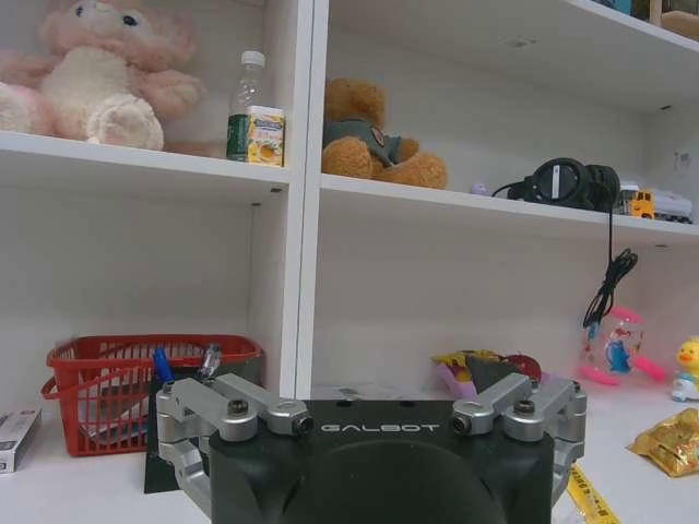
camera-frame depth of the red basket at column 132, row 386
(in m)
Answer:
0.489 meters
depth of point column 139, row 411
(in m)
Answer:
0.497 meters
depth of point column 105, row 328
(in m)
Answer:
0.637 meters
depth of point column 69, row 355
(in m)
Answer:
0.556 meters
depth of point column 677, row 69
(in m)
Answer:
0.853 meters
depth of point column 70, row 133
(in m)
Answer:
0.496 meters
